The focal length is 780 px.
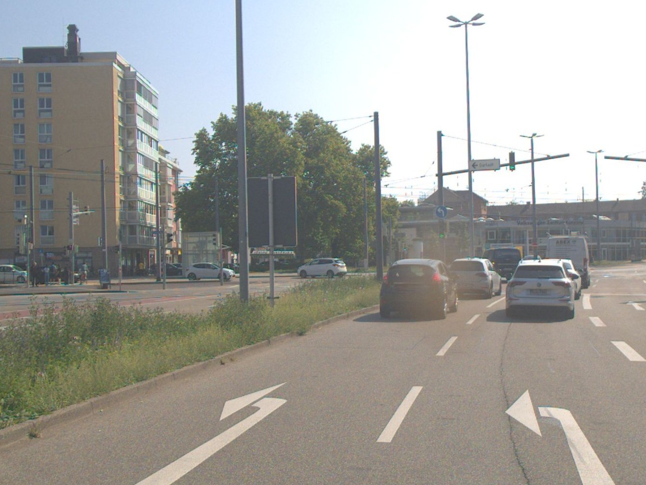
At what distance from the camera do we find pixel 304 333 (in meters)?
15.6

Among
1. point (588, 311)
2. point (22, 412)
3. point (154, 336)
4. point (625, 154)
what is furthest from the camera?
point (625, 154)

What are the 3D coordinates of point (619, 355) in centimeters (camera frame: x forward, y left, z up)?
(1225, -470, -171)

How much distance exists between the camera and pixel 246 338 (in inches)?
504

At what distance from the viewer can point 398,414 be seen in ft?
25.1

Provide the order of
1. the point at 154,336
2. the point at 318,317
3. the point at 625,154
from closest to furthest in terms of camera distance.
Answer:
1. the point at 154,336
2. the point at 318,317
3. the point at 625,154

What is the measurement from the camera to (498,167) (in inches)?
1463

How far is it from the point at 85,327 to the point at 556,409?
6817 millimetres

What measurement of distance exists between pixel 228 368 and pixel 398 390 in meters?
2.91

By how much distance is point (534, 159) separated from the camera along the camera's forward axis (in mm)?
36913

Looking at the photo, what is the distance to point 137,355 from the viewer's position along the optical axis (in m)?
9.49

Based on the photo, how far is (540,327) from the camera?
16.8 meters

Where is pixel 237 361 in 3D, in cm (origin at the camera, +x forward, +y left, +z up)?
(1161, 126, -168)

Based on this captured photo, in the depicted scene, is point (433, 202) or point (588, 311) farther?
point (433, 202)

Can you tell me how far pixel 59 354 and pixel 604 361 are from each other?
769cm

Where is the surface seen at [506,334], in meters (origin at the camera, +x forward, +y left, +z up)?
(15.39, -3.63, -1.74)

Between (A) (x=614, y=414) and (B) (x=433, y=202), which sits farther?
(B) (x=433, y=202)

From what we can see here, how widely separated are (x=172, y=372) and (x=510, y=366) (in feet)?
15.0

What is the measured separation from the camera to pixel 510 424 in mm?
7200

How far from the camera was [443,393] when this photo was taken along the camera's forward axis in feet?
29.0

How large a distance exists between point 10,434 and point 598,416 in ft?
17.6

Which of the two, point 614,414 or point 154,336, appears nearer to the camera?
point 614,414

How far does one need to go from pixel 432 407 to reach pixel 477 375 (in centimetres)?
240
